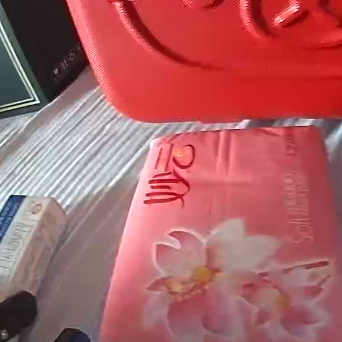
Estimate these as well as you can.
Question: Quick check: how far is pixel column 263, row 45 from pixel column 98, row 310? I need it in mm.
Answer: 187

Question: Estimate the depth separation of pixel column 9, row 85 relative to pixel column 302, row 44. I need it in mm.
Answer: 205

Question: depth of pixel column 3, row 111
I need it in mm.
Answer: 440

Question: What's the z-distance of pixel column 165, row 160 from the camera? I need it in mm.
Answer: 215

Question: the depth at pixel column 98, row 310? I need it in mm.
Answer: 214

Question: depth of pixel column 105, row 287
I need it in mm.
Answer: 225

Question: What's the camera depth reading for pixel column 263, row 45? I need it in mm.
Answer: 214

